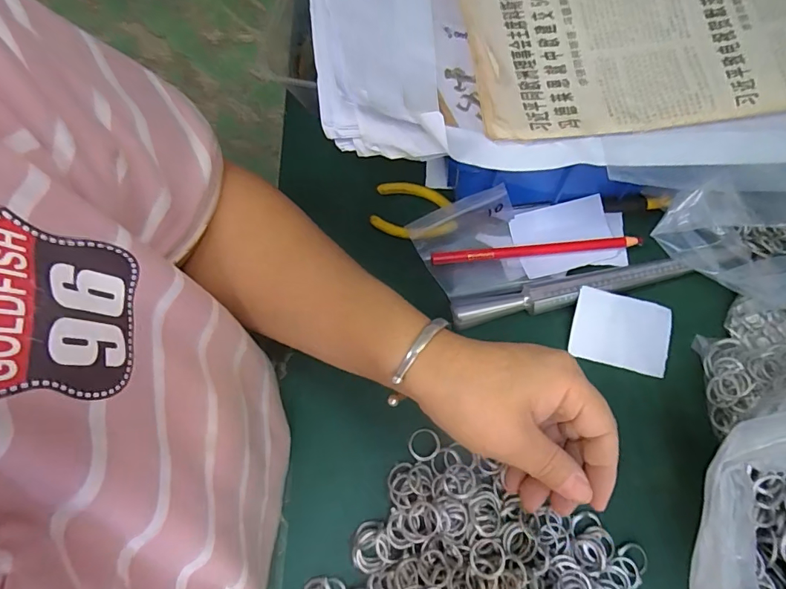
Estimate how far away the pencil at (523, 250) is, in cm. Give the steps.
Edge pixels: (430, 260), (642, 241)
Actual size across the view: about 16.8 cm
Size in the image = sqrt((642 - 430)^2 + (260 - 241)^2) = 213 px
Focal length: about 450 px
Depth = focal length * actual size / size in the image = 450 * 16.8 / 213 = 35.5 cm
